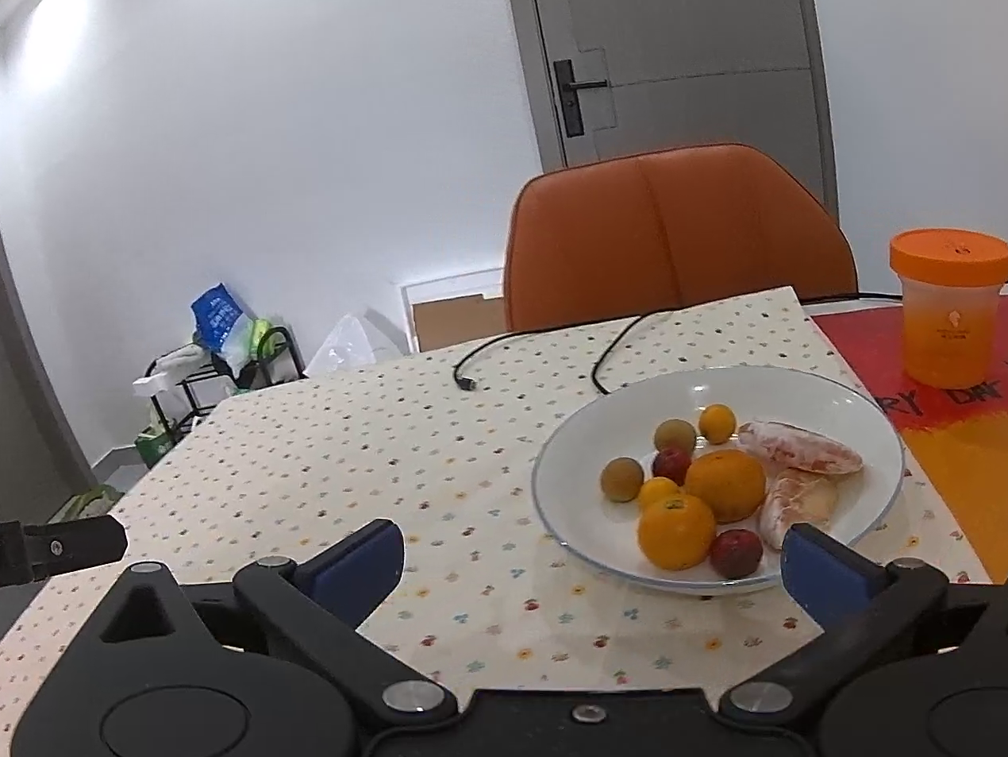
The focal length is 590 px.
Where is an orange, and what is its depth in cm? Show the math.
Location: (675, 531)
Opposite edges: (640, 546), (714, 521)
Apparent span = sqrt((714 - 640)^2 + (546 - 521)^2) = 78 px
True span: about 3.9 cm
Distance = focal length * true span / apparent span = 590 * 3.9 / 78 = 29.5 cm
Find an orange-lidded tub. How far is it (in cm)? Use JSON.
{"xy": [953, 273], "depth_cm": 35.8}
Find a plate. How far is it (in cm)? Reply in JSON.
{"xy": [618, 423], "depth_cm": 39.6}
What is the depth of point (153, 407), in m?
1.870
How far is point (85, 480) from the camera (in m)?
2.044
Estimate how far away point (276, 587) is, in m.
0.077
